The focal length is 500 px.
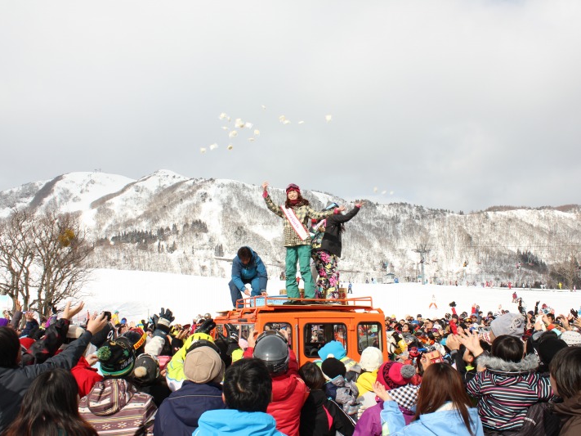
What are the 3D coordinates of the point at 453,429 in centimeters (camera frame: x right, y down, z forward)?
(103, 133, 313)

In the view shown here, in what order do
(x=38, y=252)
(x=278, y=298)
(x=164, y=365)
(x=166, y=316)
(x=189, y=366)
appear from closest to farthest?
(x=189, y=366) < (x=164, y=365) < (x=278, y=298) < (x=166, y=316) < (x=38, y=252)

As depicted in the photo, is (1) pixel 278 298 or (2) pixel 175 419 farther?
(1) pixel 278 298

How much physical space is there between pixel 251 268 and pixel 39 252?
35.4 metres

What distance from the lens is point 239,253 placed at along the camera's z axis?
9.93 metres

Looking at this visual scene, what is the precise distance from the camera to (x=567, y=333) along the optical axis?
5.77 metres

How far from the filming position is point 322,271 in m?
10.0

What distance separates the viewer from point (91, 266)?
51.3 meters

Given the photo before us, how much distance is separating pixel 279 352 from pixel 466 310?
1520 inches

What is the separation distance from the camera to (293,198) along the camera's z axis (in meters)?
10.0

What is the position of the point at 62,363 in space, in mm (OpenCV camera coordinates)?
(-1811, 1158, 3994)

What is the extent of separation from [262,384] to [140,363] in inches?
72.3

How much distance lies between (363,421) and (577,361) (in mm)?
1639

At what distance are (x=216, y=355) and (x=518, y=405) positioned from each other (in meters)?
2.35

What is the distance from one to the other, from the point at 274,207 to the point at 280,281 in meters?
48.2

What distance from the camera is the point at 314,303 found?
31.3 feet

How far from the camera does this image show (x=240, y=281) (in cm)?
1034

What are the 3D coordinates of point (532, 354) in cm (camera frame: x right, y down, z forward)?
(200, 113, 409)

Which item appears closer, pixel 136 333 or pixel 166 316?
pixel 136 333

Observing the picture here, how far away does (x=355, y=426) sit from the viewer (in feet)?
13.6

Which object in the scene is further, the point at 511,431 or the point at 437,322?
the point at 437,322

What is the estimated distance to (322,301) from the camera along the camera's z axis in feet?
28.8

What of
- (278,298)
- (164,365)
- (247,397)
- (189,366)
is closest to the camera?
(247,397)
